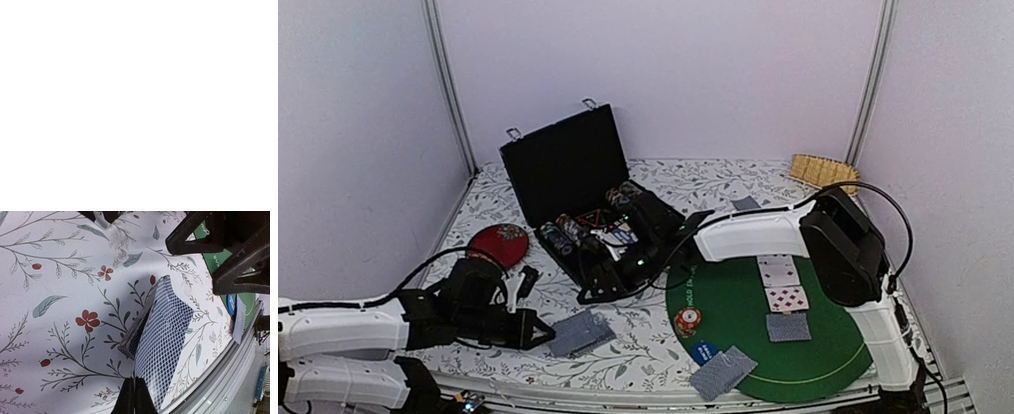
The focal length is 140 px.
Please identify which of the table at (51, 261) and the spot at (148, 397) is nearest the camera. The spot at (148, 397).
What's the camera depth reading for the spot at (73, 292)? 4.4 inches.
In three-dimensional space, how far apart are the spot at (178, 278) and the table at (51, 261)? 5.8 inches.
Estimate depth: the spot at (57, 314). 4.1 inches.
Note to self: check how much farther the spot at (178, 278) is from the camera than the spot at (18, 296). 3.6 inches.
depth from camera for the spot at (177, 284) 6.9 inches.
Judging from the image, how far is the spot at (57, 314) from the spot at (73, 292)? 0.9 inches.
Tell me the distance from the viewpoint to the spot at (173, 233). 3.9 inches.
